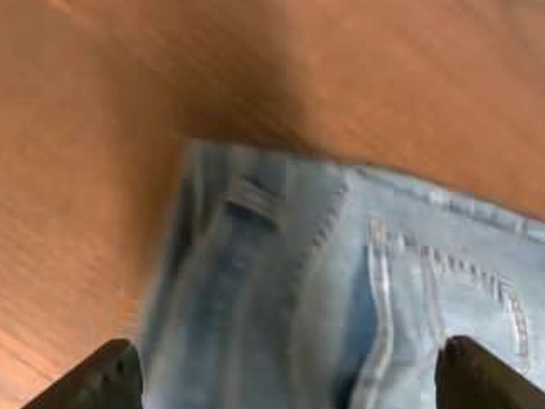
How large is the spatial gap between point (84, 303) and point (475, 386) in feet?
0.843

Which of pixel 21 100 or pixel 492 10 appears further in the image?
pixel 492 10

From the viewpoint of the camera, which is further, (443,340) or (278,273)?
(443,340)

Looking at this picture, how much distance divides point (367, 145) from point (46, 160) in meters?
0.207

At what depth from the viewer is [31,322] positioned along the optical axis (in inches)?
11.36

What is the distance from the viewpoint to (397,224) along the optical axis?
1.235ft

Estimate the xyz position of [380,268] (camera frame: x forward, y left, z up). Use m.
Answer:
(0.365, -0.072, -0.042)

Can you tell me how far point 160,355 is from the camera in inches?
12.09

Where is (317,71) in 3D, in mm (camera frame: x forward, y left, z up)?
(379, -31, 94)

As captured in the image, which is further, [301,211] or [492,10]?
[492,10]

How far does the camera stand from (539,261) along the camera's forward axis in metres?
0.414

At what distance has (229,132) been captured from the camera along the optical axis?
13.70 inches

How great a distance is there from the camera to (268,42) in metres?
0.371

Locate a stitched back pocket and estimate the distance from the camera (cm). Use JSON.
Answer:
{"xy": [446, 313], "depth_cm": 37.5}

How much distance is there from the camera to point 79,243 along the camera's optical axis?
30.4 centimetres

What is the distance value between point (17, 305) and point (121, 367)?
8.91 inches

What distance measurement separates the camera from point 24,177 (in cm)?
30.1

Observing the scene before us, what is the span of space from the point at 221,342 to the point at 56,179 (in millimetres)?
131
